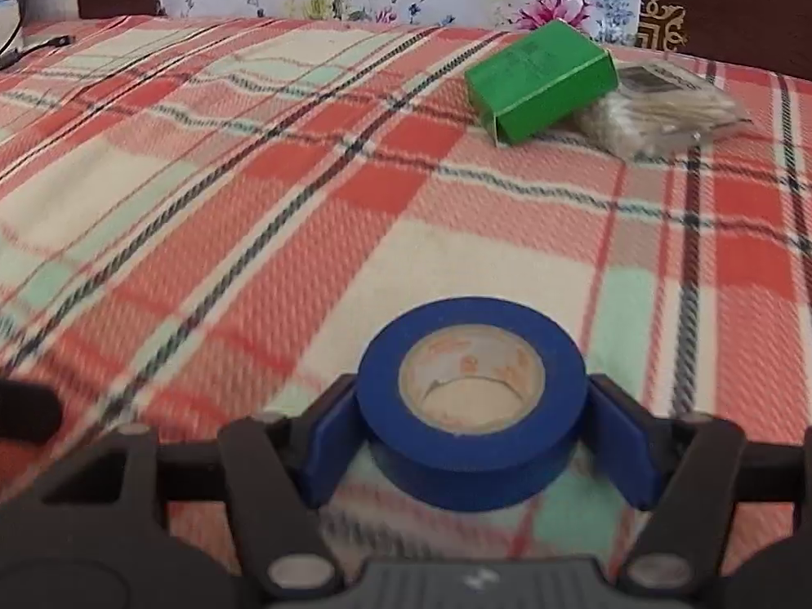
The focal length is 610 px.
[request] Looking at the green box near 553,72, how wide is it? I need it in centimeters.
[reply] My estimate is 6.3cm.
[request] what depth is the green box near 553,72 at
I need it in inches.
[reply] Somewhere near 10.6in.
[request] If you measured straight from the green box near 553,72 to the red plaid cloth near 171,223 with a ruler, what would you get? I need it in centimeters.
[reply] I get 17.8cm.
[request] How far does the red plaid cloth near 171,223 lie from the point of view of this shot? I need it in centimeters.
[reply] 22.0cm or so.
